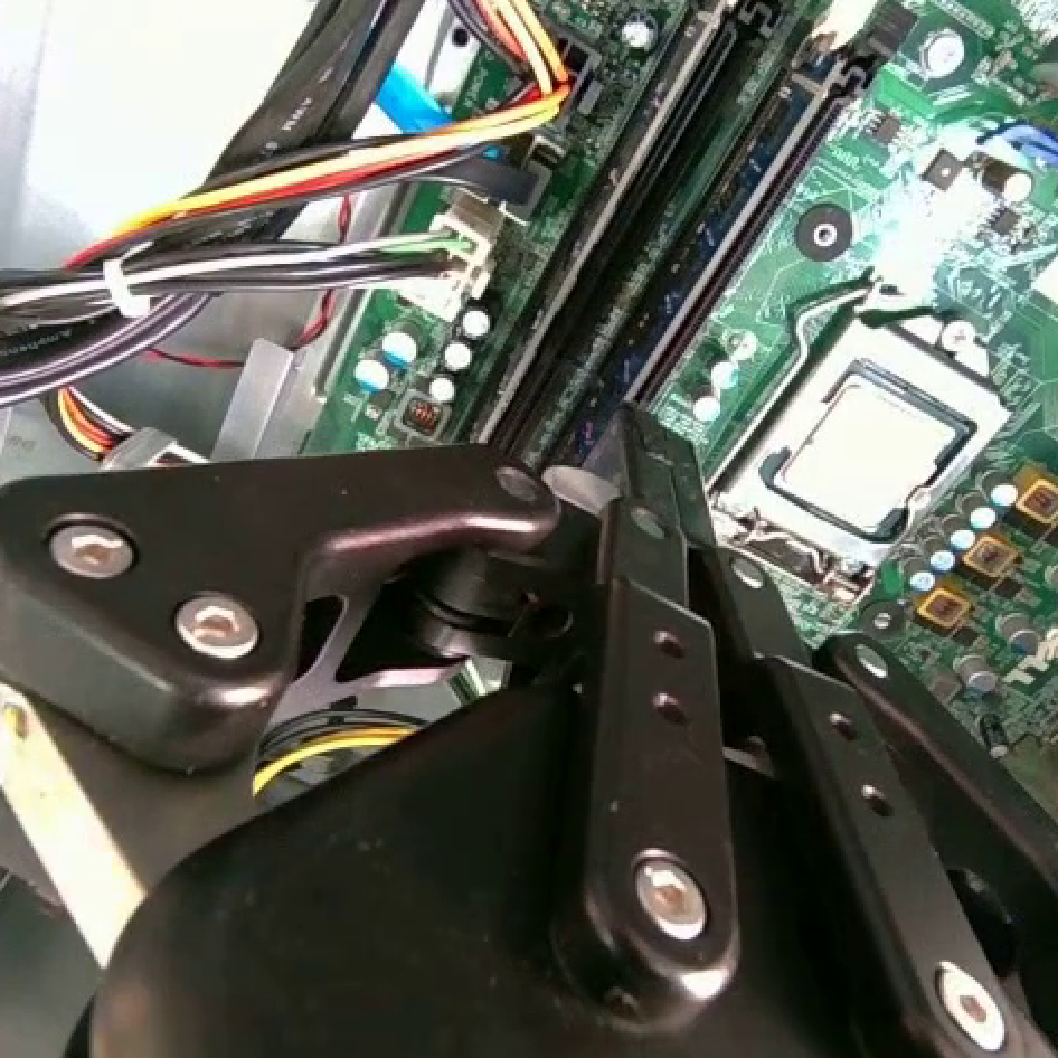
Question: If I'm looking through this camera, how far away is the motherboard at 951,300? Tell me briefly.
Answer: The depth of the motherboard at 951,300 is 19.5 centimetres.

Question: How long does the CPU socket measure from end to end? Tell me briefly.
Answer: Taking its longest dimension, the CPU socket measures about 7.1 centimetres.

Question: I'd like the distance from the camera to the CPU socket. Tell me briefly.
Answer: The z-distance from the camera to the CPU socket is 20.4 centimetres.

